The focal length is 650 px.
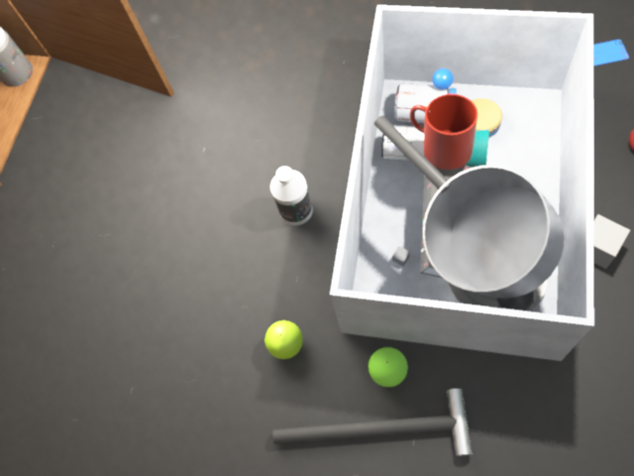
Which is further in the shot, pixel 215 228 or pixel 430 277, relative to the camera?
pixel 215 228

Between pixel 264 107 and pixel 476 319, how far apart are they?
716mm

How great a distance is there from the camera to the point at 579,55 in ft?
4.10

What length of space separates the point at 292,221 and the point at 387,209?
0.642 ft

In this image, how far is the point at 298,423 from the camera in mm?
1184

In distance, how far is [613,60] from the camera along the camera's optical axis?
1.42 metres

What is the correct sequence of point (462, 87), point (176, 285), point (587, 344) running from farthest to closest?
point (462, 87) > point (176, 285) > point (587, 344)

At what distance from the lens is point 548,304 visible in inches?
47.90

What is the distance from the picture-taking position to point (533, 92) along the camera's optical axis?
140.9 centimetres

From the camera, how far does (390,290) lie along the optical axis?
126.4 cm

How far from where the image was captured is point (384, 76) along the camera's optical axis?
146.0 cm

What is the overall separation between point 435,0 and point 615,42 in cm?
41.4

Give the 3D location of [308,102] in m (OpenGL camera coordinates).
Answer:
(-0.019, 0.304, -1.471)

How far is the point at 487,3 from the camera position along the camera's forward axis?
5.010 ft

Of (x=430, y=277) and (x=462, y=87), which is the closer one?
(x=430, y=277)

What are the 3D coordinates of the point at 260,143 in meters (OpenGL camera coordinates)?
(-0.126, 0.208, -1.441)

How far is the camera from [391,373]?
114.2 cm

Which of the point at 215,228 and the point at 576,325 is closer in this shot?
the point at 576,325

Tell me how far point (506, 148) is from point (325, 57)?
1.538ft

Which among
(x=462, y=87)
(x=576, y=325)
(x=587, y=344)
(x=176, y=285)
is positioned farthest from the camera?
(x=462, y=87)

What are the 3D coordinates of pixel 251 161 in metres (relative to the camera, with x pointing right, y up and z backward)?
(-0.144, 0.167, -1.425)

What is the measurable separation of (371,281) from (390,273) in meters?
0.04

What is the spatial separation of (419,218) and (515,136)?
277mm
